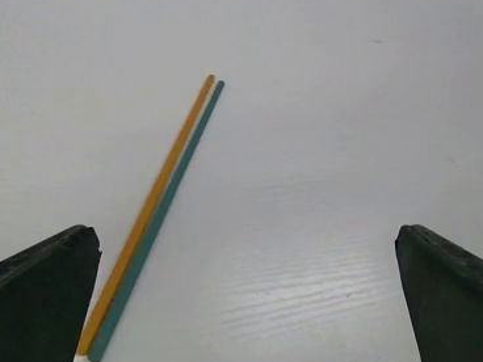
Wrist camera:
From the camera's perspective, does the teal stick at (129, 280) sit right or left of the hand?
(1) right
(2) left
2
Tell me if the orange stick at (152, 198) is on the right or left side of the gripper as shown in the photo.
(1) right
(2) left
2
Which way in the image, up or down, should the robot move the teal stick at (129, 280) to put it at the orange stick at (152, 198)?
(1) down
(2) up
2
